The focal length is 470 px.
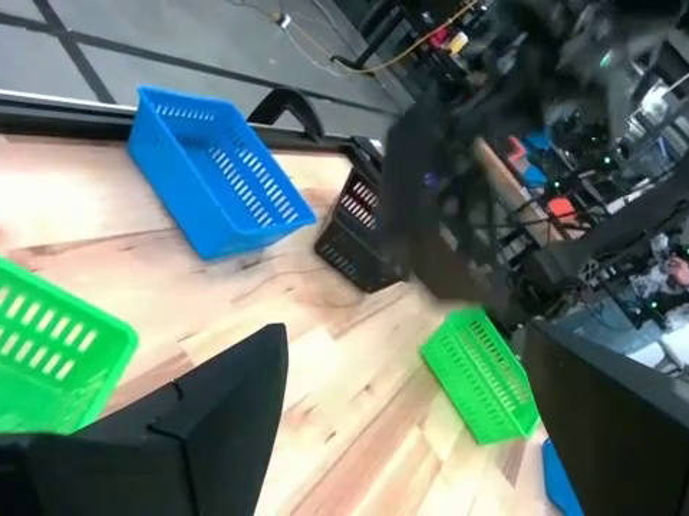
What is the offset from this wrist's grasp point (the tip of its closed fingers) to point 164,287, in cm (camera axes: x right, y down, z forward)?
(-14.8, 0.2, 23.9)

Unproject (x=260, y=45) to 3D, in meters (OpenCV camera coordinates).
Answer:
(-0.606, -1.539, 3.387)

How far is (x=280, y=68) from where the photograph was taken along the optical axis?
340.4 centimetres

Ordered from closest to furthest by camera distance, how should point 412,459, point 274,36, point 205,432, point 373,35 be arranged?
point 205,432 → point 412,459 → point 274,36 → point 373,35

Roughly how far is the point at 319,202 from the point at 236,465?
53.1 centimetres

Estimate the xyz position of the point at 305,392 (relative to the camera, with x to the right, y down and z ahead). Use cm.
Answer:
(-3.2, 10.9, 37.8)

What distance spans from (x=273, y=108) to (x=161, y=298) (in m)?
0.40

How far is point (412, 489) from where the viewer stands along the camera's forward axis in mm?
393

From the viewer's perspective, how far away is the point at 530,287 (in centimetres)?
66.9

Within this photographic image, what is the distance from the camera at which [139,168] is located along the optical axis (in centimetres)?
40.7

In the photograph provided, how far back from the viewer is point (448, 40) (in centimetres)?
429.4

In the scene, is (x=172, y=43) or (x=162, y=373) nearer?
(x=162, y=373)

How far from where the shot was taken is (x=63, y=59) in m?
1.83

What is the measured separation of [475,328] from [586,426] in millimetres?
536

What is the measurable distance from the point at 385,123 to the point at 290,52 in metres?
1.15

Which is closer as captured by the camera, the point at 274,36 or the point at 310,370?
the point at 310,370

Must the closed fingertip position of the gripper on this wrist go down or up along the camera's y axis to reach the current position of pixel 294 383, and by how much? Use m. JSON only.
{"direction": "down", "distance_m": 0.081}

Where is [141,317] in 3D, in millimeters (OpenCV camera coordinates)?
(-137, 40, 319)

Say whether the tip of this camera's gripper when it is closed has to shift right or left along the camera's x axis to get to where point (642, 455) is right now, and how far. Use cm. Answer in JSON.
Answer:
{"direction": "right", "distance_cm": 2.9}

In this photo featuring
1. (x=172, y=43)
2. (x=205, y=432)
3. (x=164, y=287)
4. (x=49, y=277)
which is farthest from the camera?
(x=172, y=43)

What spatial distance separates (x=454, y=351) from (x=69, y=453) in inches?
19.85

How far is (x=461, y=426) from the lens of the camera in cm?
50.5

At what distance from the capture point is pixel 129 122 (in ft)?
1.34

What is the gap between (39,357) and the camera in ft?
0.80

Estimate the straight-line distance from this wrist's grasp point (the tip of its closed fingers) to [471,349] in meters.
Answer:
0.53

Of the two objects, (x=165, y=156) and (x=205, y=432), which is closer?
(x=205, y=432)

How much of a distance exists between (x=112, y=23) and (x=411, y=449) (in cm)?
249.6
